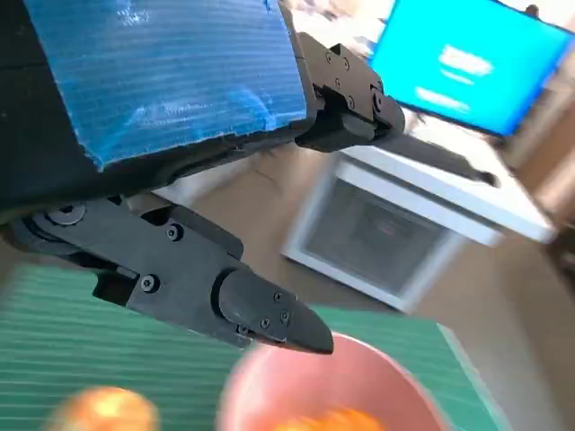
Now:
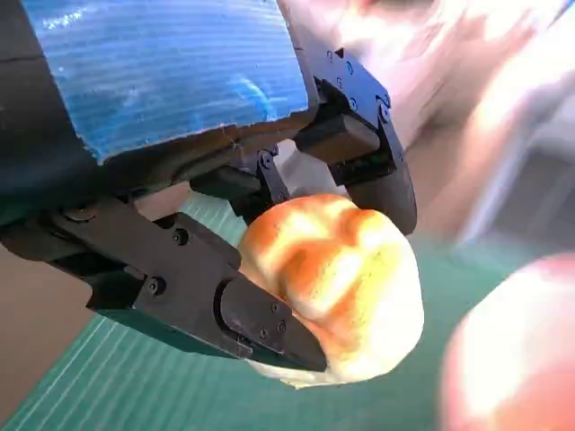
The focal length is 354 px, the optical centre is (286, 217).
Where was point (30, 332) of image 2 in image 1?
out of view
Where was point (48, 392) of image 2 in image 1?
out of view
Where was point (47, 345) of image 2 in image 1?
out of view
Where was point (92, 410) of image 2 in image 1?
out of view
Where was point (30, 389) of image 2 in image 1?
out of view
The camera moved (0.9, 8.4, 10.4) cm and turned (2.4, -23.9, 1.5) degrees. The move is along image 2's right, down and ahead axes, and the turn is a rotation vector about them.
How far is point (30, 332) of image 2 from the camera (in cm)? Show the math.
In image 1: out of view, so can't triangulate
Depth ≈ 23.7 cm
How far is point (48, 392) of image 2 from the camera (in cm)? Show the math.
In image 1: out of view, so can't triangulate
Depth ≈ 20.7 cm
